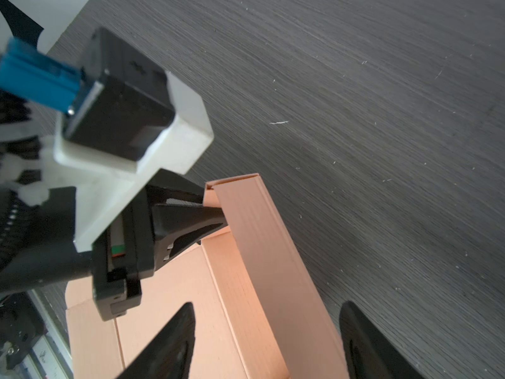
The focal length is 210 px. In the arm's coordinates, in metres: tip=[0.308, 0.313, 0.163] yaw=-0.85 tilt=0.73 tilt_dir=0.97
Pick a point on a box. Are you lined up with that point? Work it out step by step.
Box: at (286, 338)
Where the gripper would land, going straight down: (281, 293)
Gap right in the image ≈ 0.003 m
Gap up in the image ≈ -0.022 m
Image right, in the arm's axes = (cos(yaw), sin(yaw)) = (cos(-0.85), sin(-0.85)) = (0.660, -0.751)
Image up, in the arm's axes = (-sin(yaw), cos(yaw)) = (0.751, 0.660)
Move = gap right * image right + gap up * image up = 0.003 * (0.660, -0.751) + (-0.022) * (0.751, 0.660) = (-0.015, -0.017) m
Target = tip + move = (0.308, 0.313) + (-0.015, -0.017) = (0.293, 0.296) m
Length of the move = sqrt((-0.015)^2 + (-0.017)^2) = 0.023 m
Lined up (within 0.02 m)? 0.023 >= 0.02, so no
